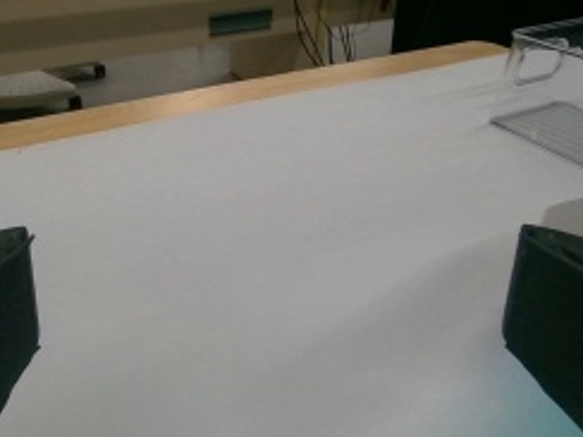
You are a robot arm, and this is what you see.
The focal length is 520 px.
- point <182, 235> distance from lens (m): 0.30
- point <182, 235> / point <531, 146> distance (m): 0.28
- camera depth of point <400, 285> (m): 0.28
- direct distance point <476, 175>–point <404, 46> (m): 1.25
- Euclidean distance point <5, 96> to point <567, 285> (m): 1.90
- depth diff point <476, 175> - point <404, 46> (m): -1.15
